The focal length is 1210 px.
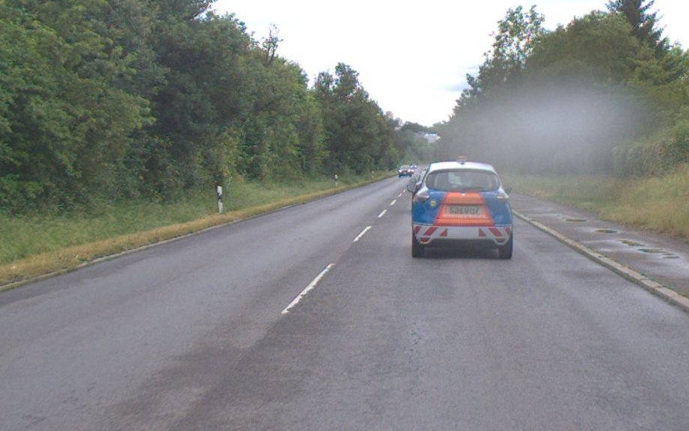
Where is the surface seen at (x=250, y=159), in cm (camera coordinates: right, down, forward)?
(-504, -293, 6574)

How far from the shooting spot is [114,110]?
32.5 metres

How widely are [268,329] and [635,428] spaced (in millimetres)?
4993

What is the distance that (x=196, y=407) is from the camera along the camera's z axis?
787 cm

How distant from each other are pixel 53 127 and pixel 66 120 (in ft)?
1.48

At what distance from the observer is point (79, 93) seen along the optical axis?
31.9 meters

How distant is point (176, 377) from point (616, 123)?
60424 mm

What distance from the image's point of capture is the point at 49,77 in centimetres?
3108

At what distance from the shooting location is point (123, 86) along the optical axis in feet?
126

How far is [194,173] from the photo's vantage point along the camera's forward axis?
4885 cm

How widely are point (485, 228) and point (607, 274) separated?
2.64 meters

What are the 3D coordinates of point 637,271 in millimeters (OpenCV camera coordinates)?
(4134, 764, 16870)

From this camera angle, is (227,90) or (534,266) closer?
(534,266)

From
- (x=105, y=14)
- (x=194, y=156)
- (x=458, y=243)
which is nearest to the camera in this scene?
(x=458, y=243)

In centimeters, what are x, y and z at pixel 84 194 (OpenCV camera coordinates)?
(-721, -57, 3449)

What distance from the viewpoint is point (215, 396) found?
26.9 ft

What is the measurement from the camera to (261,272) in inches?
721

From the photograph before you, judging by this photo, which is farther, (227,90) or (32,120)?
(227,90)

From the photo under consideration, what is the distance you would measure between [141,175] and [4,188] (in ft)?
45.7

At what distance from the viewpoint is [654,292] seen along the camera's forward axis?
14703mm

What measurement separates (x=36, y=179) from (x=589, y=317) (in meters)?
21.2

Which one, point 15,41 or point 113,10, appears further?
point 113,10

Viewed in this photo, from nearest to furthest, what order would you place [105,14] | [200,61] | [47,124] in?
[47,124], [105,14], [200,61]
